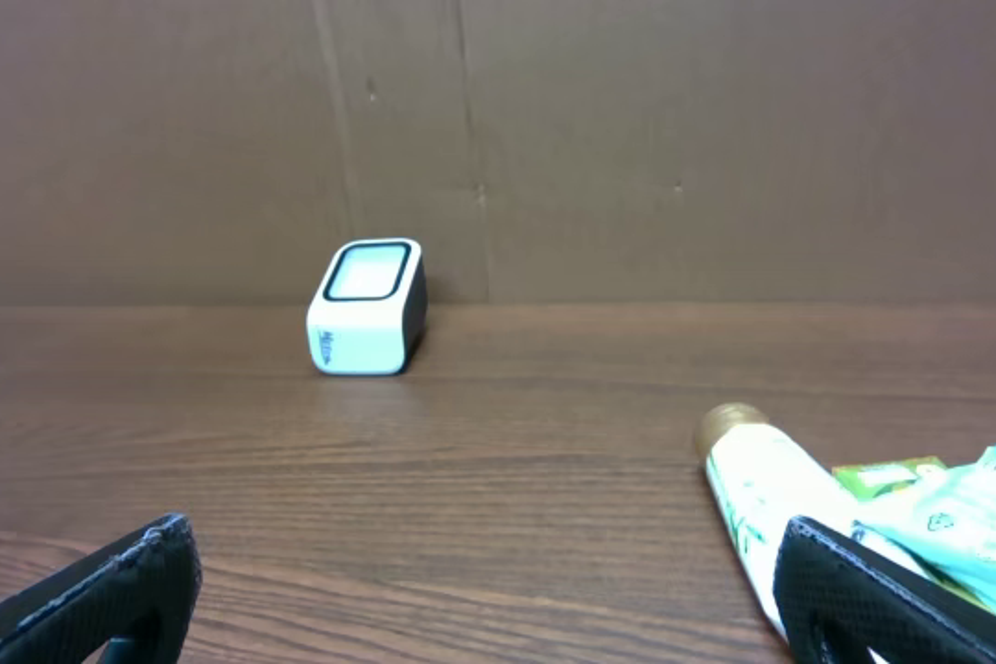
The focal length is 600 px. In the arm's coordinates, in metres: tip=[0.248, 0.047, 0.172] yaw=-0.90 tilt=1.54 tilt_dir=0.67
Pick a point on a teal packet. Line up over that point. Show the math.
Teal packet: pixel (987, 517)
Spot straight below the gripper: below the image
Error right in the image ~ 0.191 m
Error up in the image ~ 0.112 m
Image right, in the arm's axes = (cos(yaw), sin(yaw)) = (cos(-0.90), sin(-0.90)) = (0.622, -0.783)
Image up, in the arm's axes = (-sin(yaw), cos(yaw)) = (0.783, 0.622)
Move = error right * image right + error up * image up = 0.191 * (0.622, -0.783) + 0.112 * (0.783, 0.622) = (0.206, -0.080) m
New position = tip + move = (0.248, 0.047) + (0.206, -0.080) = (0.454, -0.033) m
Distance to move = sqrt(0.206**2 + (-0.080)**2) = 0.221 m
Lined up already (within 0.02 m)? 0.221 >= 0.02, so no
